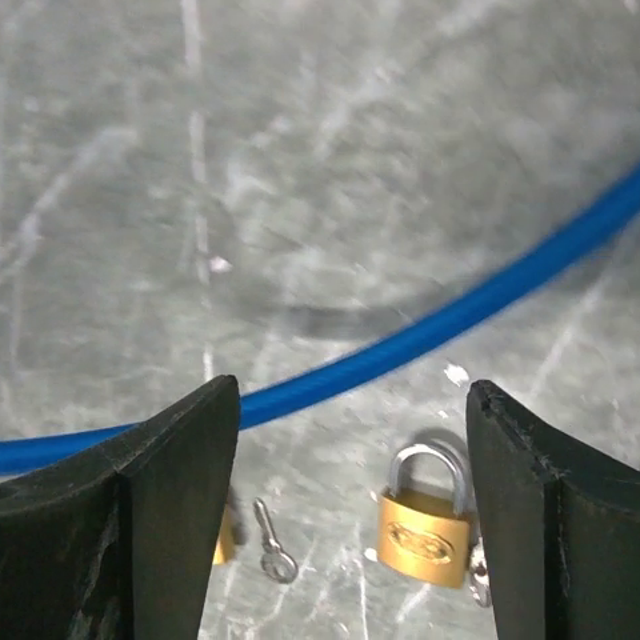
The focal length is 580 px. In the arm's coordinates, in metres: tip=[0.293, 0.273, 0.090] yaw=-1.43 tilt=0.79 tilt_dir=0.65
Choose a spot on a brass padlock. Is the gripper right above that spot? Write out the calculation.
Brass padlock: pixel (423, 520)
Going straight down, the gripper lands at: (433, 341)
Gap right in the image ≈ -0.007 m
Gap up in the image ≈ -0.075 m
Image right, in the arm's axes = (cos(yaw), sin(yaw)) = (cos(-1.43), sin(-1.43)) = (0.140, -0.990)
Image up, in the arm's axes = (-sin(yaw), cos(yaw)) = (0.990, 0.140)
Move = gap right × image right + gap up × image up = -0.007 × (0.140, -0.990) + (-0.075) × (0.990, 0.140) = (-0.075, -0.004) m
New position = tip + move = (0.293, 0.273) + (-0.075, -0.004) = (0.218, 0.269) m
Length of the move = √((-0.075)² + (-0.004)²) = 0.075 m
Lined up (within 0.02 m)? 0.075 ≥ 0.02, so no
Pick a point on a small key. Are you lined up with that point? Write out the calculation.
Small key: pixel (278, 566)
Going straight down, the gripper lands at: (433, 341)
Gap right in the image ≈ -0.084 m
Gap up in the image ≈ -0.124 m
Image right, in the arm's axes = (cos(yaw), sin(yaw)) = (cos(-1.43), sin(-1.43)) = (0.140, -0.990)
Image up, in the arm's axes = (-sin(yaw), cos(yaw)) = (0.990, 0.140)
Move = gap right × image right + gap up × image up = -0.084 × (0.140, -0.990) + (-0.124) × (0.990, 0.140) = (-0.135, 0.066) m
New position = tip + move = (0.293, 0.273) + (-0.135, 0.066) = (0.158, 0.339) m
Length of the move = √((-0.135)² + 0.066²) = 0.150 m
Lined up (within 0.02 m)? 0.150 ≥ 0.02, so no
